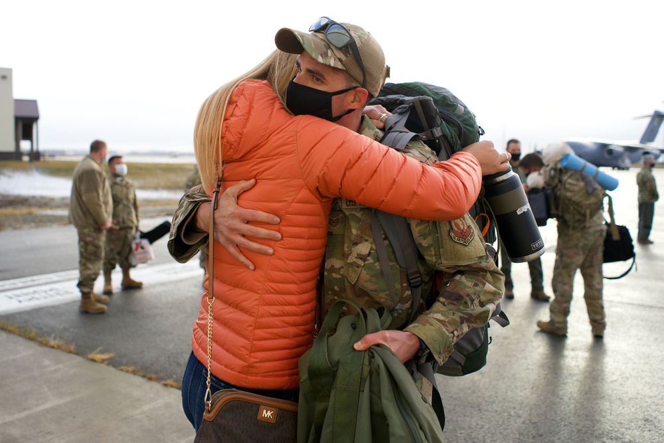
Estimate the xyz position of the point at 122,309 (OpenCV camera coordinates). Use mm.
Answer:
(-2552, 1076, 6500)

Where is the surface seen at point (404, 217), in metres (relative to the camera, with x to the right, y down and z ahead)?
(0.22, -0.01, 1.59)

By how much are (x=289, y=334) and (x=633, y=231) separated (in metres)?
14.6

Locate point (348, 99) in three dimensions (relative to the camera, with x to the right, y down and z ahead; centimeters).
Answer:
(5, -36, 158)

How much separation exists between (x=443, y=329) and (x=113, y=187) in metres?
7.33

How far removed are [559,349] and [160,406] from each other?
381cm

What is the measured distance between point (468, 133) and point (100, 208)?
6058 millimetres

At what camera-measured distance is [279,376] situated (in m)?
1.58

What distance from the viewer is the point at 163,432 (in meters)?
3.57

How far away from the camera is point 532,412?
4.00 metres

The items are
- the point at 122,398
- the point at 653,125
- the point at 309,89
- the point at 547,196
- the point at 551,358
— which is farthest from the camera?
the point at 653,125

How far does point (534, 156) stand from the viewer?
738 centimetres

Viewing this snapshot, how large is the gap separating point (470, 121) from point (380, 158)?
21.3 inches

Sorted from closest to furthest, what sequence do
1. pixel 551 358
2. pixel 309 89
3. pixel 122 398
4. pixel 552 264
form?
pixel 309 89 < pixel 122 398 < pixel 551 358 < pixel 552 264

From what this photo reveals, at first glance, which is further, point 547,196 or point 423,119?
point 547,196

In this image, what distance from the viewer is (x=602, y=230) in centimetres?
582

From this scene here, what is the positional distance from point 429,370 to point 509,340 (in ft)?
14.1

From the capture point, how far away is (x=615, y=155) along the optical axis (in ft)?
161

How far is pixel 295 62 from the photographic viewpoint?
1.62 meters

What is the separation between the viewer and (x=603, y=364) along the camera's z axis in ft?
16.2

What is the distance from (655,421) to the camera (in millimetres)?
3840

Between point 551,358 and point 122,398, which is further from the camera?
point 551,358

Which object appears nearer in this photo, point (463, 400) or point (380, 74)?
point (380, 74)
